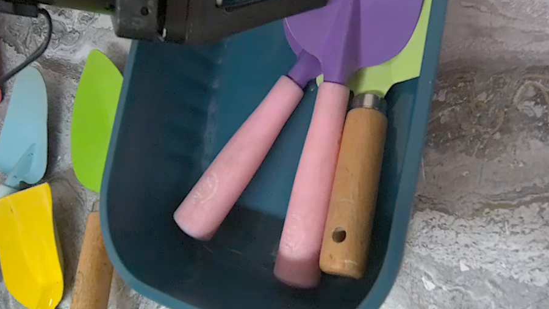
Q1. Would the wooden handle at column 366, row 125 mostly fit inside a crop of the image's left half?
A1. no

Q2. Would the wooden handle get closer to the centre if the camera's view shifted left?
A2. no

